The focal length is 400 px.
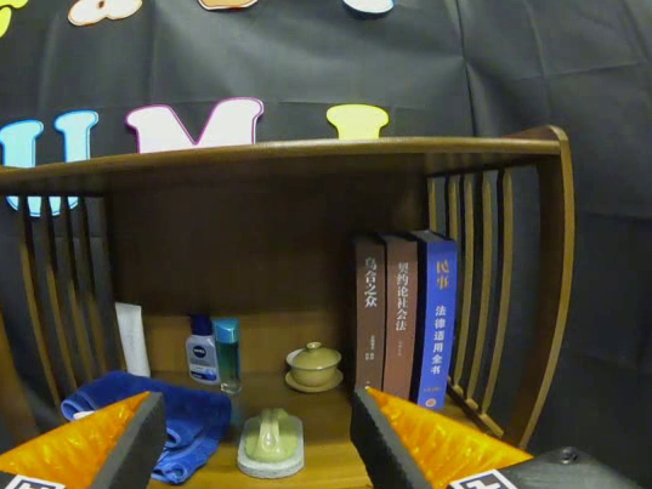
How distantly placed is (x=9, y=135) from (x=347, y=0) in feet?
3.711

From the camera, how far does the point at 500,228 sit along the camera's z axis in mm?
420

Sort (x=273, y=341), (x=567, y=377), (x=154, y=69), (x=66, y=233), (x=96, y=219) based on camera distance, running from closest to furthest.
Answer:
(x=66, y=233) < (x=96, y=219) < (x=273, y=341) < (x=567, y=377) < (x=154, y=69)

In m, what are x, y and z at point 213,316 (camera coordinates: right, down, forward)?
(-0.185, 0.138, 0.633)

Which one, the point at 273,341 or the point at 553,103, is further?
the point at 553,103

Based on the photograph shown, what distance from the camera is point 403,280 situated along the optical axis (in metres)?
0.489

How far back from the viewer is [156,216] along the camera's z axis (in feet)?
1.997

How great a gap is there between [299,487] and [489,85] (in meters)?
1.232

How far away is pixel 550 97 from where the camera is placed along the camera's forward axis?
34.60 inches

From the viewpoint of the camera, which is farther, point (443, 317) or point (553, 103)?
point (553, 103)

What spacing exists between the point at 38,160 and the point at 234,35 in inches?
27.11

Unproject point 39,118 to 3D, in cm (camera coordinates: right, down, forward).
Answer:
(-77.6, -40.9, 83.6)

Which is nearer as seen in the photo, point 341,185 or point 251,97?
point 341,185

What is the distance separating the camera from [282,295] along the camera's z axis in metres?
0.642

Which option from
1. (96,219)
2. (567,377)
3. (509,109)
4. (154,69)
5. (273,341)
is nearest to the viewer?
(96,219)

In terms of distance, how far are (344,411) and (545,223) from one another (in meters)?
0.384

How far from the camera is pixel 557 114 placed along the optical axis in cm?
86.5

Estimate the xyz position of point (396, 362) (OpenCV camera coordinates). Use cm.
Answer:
(9.8, 17.7, 50.2)

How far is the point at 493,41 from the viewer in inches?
39.85

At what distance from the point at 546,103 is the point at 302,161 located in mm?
919

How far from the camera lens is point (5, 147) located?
80.9 cm

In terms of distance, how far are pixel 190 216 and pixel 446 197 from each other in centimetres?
40.2

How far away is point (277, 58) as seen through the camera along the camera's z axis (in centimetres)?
99.0
